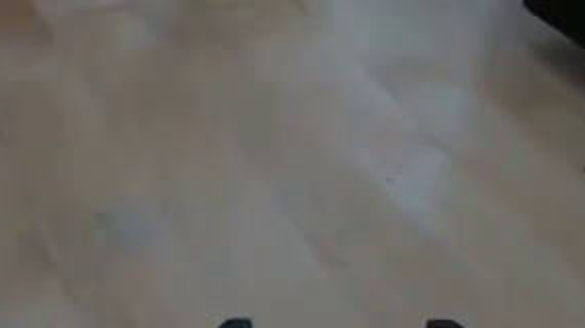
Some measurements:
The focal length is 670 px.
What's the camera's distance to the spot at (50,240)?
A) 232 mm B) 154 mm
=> A
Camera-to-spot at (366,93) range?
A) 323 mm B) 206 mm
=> A
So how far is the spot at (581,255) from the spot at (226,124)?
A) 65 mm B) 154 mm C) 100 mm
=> B
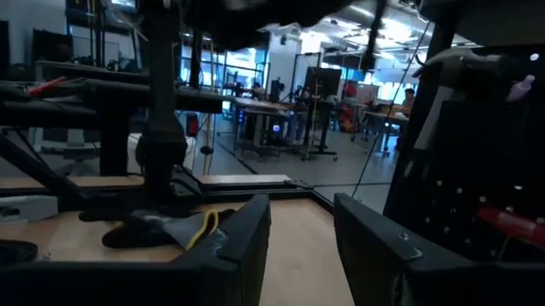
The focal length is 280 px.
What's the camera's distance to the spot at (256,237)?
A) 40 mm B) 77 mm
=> B
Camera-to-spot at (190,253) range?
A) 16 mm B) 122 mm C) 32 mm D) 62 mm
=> D
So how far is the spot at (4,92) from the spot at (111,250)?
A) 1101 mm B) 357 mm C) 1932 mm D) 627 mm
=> D
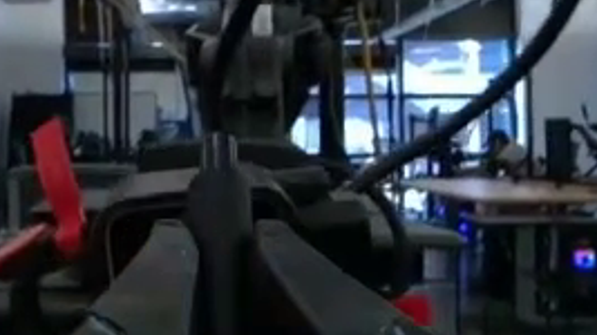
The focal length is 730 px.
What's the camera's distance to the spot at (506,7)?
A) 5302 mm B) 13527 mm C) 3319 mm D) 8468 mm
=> A
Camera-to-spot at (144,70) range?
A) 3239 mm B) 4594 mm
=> B
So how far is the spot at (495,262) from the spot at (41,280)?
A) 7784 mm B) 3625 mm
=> B
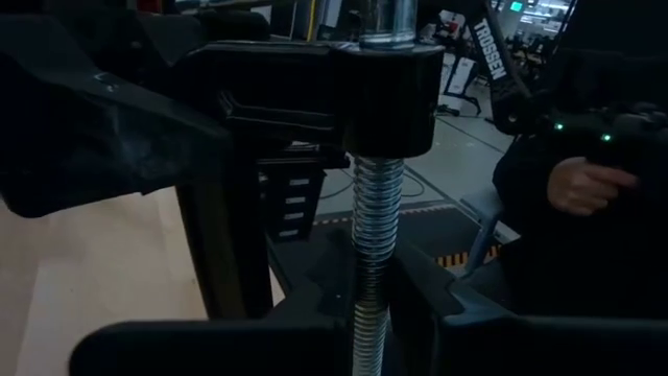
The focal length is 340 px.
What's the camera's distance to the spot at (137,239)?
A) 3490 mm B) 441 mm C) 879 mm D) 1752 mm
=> B
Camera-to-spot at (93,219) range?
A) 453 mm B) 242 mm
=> A
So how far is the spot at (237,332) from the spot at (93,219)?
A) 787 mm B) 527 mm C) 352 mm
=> B
